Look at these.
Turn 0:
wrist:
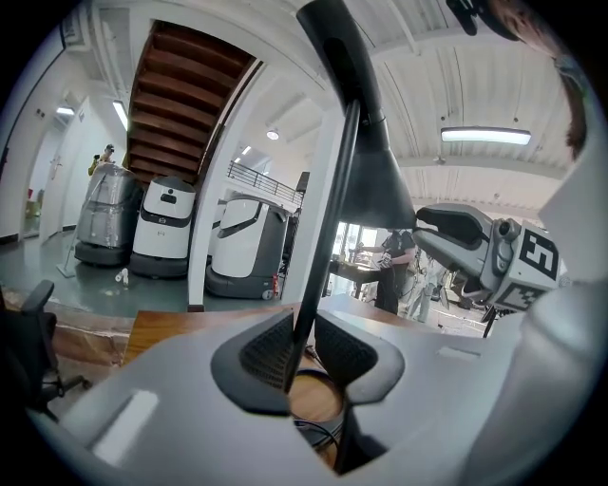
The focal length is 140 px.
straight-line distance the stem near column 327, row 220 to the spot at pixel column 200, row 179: 10 ft
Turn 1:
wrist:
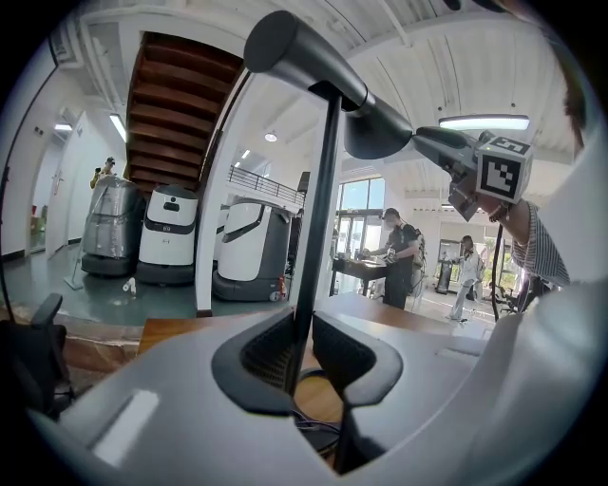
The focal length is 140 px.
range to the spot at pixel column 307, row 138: 19 ft
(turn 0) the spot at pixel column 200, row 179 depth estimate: 7 ft
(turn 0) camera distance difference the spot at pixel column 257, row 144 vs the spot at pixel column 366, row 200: 19 ft
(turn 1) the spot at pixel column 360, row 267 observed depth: 5 ft
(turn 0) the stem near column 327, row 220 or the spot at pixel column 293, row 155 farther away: The spot at pixel column 293, row 155
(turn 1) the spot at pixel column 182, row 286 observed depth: 4 ft
